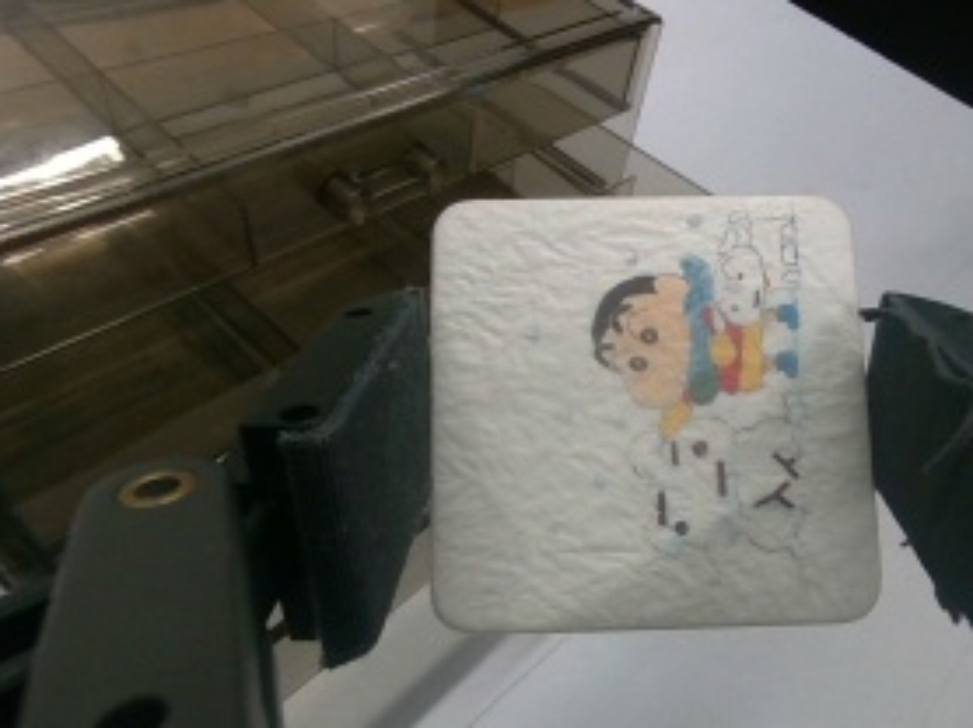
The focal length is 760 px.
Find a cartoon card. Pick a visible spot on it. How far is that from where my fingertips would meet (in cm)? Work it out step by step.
Where the fingertips would meet: pixel (632, 387), depth ≈ 10.8 cm
Cartoon card: pixel (656, 502), depth ≈ 10.5 cm
Ahead = object depth - fingertip depth = 10.5 - 10.8 = -0.3 cm
Right of the fingertips ≈ 0.3 cm
Down from the fingertips ≈ 1.6 cm
Straight-line distance = sqrt(ahead^2 + right^2 + down^2) = sqrt((-0.3)^2 + 0.3^2 + 1.6^2) = 1.7 cm
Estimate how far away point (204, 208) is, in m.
0.166
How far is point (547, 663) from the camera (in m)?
0.214
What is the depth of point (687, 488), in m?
0.105
